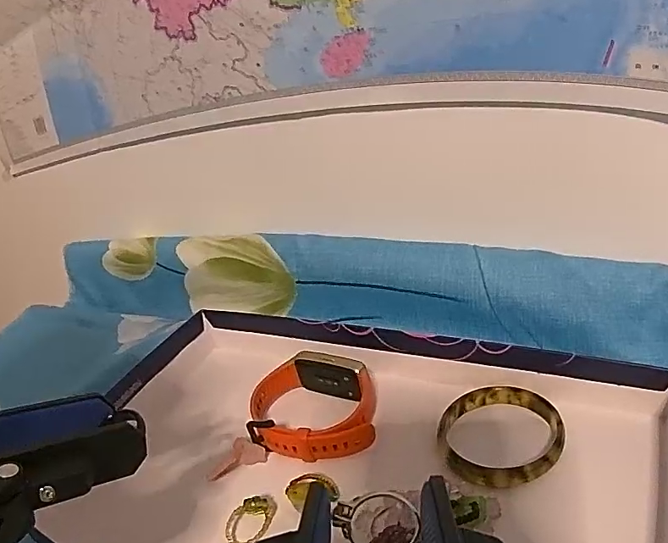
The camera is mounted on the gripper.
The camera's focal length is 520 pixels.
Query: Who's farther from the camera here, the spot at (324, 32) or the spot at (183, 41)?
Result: the spot at (183, 41)
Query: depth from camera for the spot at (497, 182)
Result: 308 mm
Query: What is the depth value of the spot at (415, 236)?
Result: 353 mm
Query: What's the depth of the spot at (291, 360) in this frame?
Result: 288 mm
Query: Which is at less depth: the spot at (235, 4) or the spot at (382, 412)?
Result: the spot at (382, 412)
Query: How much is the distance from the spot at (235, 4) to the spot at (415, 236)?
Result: 213 mm
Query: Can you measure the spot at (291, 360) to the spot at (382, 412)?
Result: 60 mm
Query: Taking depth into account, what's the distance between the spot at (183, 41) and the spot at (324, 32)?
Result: 126 mm
